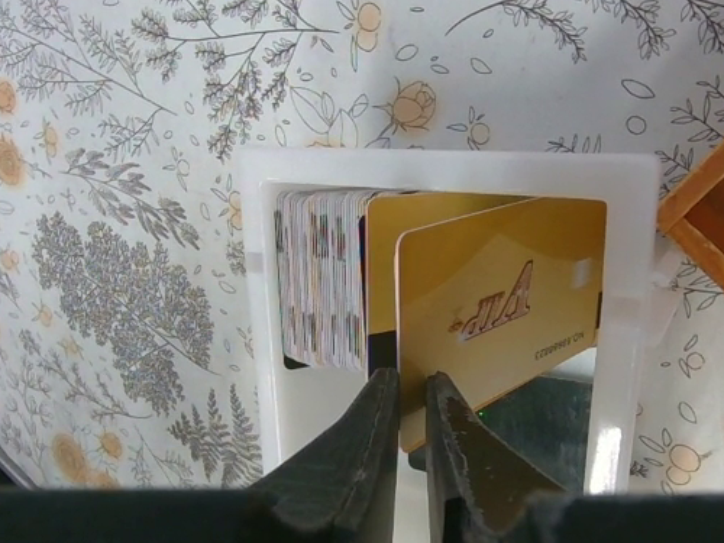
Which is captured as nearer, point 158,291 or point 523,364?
point 523,364

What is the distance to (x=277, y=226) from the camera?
0.636 feet

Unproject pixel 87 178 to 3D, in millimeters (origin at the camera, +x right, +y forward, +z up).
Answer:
(-151, 362, 51)

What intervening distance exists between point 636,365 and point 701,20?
4.46 inches

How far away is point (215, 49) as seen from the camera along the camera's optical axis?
0.29 meters

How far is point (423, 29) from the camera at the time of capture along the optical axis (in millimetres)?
234

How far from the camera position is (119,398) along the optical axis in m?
0.40

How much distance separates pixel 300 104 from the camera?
271 mm

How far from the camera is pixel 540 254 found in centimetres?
15.7

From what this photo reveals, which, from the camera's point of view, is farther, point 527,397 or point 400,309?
point 527,397

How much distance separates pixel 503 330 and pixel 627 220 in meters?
0.04

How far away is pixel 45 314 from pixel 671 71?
0.39 metres

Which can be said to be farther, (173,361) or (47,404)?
(47,404)

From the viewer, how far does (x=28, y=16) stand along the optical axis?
358mm

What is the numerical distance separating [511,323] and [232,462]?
241 mm

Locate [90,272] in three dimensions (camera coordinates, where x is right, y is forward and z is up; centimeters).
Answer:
(-15.8, 38.2, -0.1)

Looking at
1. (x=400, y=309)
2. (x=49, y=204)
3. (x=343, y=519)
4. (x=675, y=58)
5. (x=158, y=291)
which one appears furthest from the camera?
(x=49, y=204)

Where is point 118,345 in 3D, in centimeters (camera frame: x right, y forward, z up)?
(-14.4, 38.3, -4.4)

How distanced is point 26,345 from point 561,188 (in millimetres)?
410

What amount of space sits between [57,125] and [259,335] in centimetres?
23.5

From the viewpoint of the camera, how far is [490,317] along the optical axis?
15.2 cm

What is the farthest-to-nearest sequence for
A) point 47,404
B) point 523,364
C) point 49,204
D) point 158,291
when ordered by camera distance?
point 47,404 → point 49,204 → point 158,291 → point 523,364

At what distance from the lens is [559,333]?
171mm
